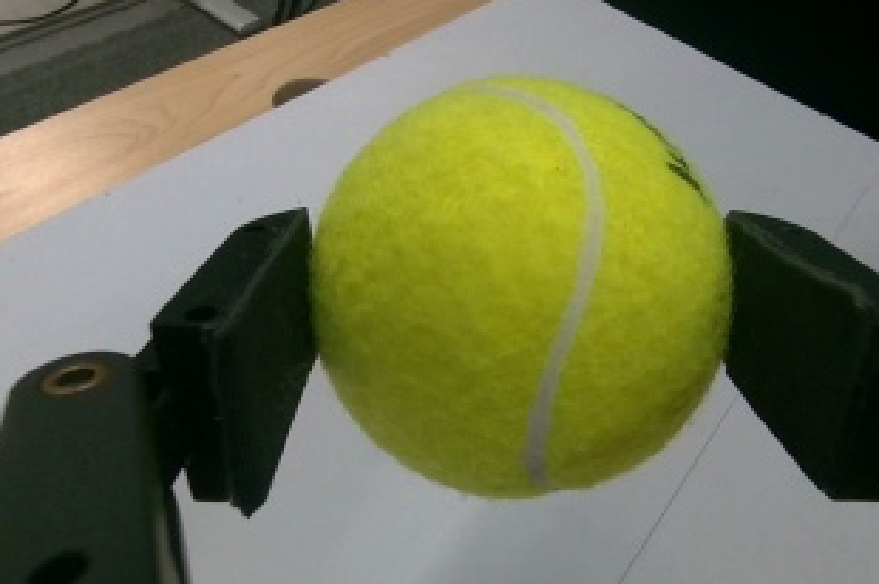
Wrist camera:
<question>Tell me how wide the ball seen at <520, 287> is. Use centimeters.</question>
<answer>5.6 centimeters wide.</answer>
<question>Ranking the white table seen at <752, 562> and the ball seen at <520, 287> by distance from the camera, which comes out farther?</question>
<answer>The white table is deeper.</answer>
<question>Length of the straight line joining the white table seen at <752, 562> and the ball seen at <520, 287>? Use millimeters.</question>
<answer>Roughly 225 millimeters.</answer>
